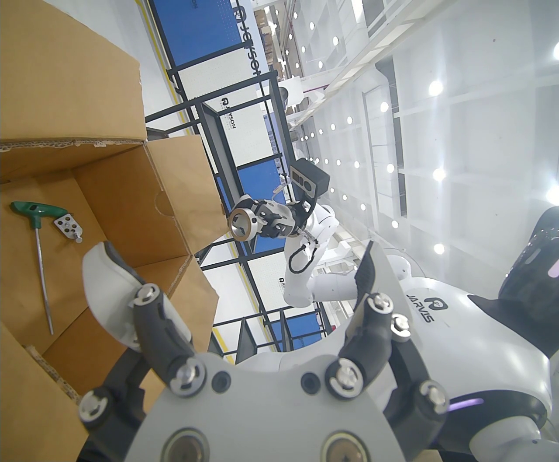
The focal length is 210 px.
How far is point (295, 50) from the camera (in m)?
5.342
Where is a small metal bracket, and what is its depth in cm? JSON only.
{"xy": [64, 223], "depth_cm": 32.2}
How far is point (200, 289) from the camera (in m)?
0.409
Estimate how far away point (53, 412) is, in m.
0.131
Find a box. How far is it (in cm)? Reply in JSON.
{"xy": [134, 211], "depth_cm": 39.4}
